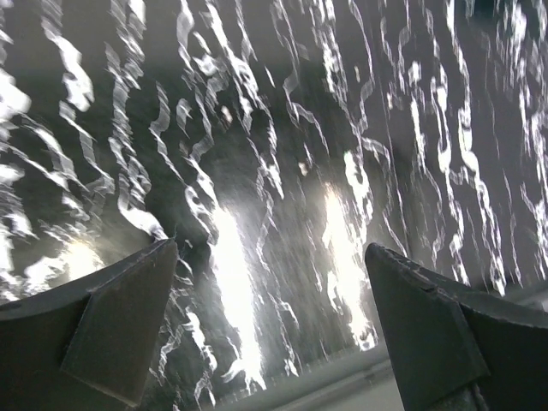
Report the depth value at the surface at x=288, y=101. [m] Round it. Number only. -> 0.33
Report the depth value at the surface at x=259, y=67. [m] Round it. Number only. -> 0.32
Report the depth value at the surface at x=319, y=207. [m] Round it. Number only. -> 0.34
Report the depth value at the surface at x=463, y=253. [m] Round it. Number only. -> 0.41
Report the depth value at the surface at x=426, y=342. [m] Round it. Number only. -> 0.09
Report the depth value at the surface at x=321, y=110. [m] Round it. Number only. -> 0.35
